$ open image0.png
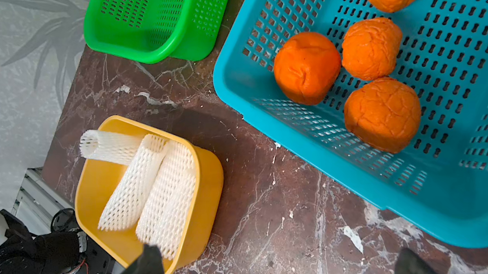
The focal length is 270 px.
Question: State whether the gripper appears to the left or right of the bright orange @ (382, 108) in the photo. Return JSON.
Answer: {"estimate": "left"}

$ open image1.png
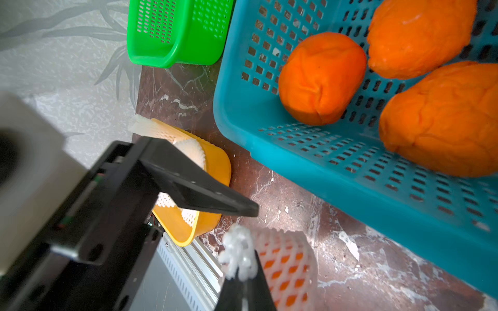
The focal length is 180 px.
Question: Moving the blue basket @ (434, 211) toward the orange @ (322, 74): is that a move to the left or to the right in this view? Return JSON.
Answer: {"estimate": "left"}

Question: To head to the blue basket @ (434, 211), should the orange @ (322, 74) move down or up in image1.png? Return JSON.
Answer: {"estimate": "down"}

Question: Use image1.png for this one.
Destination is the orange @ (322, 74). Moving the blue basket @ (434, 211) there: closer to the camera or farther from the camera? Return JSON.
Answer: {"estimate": "farther"}

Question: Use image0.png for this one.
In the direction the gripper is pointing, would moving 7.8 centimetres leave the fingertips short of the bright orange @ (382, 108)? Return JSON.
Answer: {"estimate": true}

